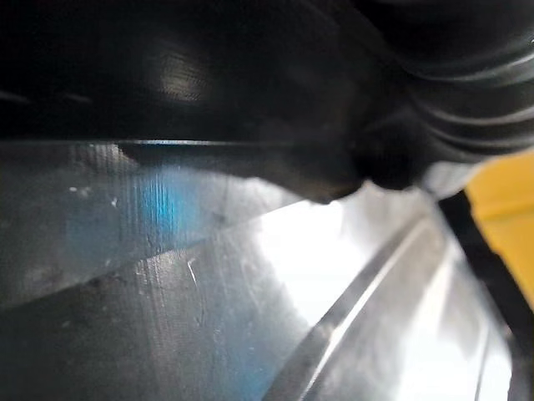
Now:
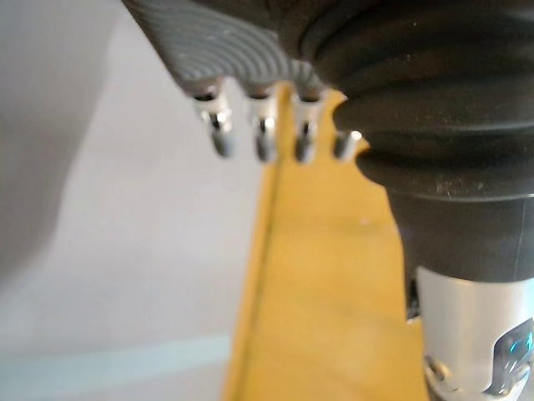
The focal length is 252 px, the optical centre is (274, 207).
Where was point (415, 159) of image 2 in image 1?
on the gripper
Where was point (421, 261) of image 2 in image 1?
on the gripper
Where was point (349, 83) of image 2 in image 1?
on the gripper
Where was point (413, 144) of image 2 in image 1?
on the gripper
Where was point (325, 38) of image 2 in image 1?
on the gripper
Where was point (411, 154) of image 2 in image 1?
on the gripper
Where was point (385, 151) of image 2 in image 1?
on the gripper
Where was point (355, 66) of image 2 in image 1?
on the gripper
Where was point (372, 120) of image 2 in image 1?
on the gripper
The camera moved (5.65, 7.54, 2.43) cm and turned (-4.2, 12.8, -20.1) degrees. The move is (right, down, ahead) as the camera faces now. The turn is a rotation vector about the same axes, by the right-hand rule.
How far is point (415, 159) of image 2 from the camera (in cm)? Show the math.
In image 1: it moves with the camera, so can't triangulate
Depth by eye ≈ 6.5 cm
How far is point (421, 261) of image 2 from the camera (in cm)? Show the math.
In image 1: it moves with the camera, so can't triangulate
Depth by eye ≈ 8.9 cm
